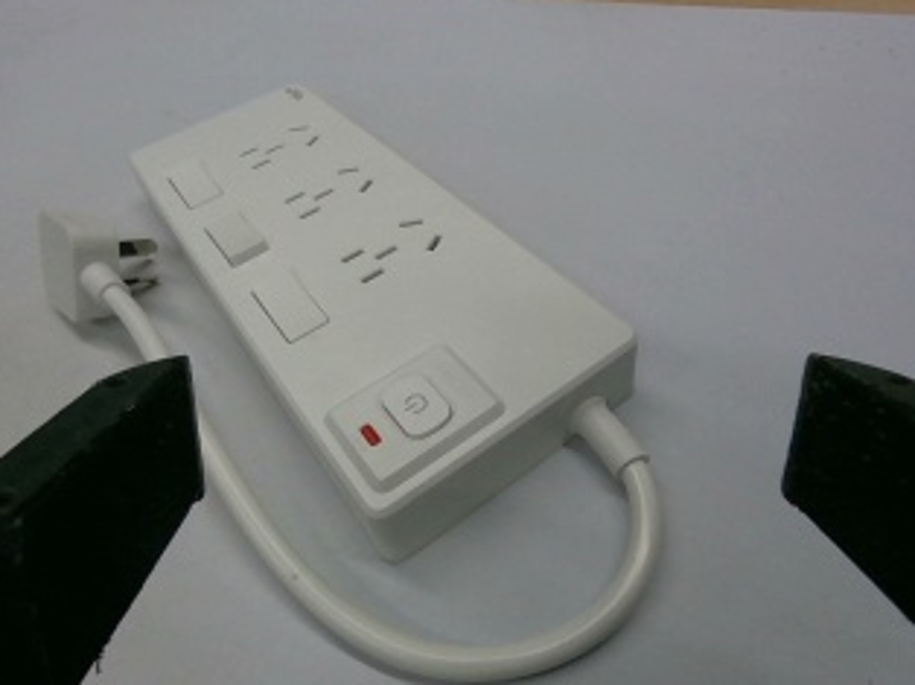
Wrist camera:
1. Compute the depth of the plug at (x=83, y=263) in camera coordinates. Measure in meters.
around 0.214m
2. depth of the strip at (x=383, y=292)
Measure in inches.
around 7.5in
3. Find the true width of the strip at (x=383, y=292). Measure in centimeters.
around 8.4cm
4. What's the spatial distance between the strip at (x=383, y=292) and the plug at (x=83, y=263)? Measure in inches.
around 4.2in
